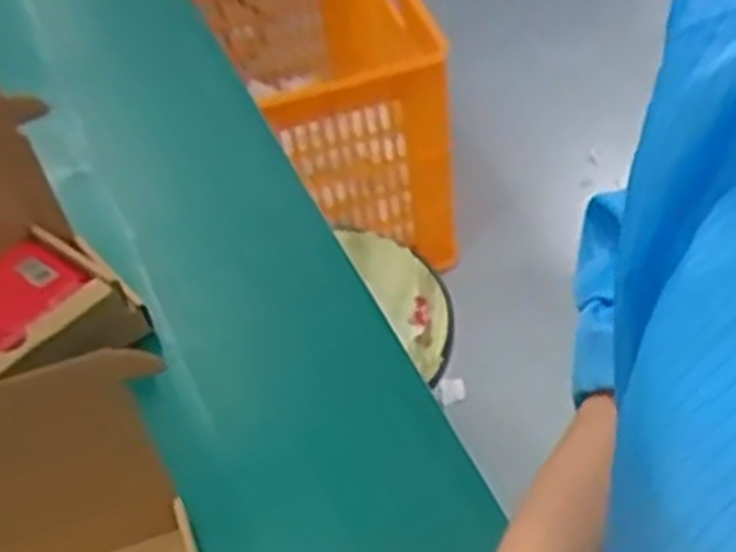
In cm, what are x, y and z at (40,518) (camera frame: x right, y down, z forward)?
(-16.3, 12.4, 57.5)

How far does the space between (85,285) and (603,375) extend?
14.64 inches

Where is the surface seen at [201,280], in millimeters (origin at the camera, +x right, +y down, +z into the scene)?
(-107, 3, 734)

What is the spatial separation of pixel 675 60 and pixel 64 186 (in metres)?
0.726

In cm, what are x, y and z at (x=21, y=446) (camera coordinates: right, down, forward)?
(-16.1, 8.2, 54.1)

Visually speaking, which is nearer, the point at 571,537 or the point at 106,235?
the point at 571,537

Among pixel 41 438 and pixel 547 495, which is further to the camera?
pixel 41 438

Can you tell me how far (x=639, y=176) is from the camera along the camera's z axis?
0.282 meters

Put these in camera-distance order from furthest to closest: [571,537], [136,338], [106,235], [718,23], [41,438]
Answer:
1. [106,235]
2. [136,338]
3. [41,438]
4. [571,537]
5. [718,23]

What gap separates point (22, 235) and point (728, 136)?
58.8 centimetres

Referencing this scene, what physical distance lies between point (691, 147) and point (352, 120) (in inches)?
57.04

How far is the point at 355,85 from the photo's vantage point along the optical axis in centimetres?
169.1

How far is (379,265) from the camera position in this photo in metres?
1.199

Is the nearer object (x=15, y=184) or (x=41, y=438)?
(x=41, y=438)

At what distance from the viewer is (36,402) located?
1.729 ft

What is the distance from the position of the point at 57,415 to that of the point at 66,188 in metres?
0.412

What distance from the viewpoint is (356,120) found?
66.88 inches

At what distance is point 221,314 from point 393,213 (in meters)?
1.155

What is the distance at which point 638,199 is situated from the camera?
0.285 meters

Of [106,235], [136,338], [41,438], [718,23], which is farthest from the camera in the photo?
[106,235]

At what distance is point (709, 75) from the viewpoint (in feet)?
0.829

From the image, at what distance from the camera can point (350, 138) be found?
172.8 centimetres

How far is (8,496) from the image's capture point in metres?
0.557
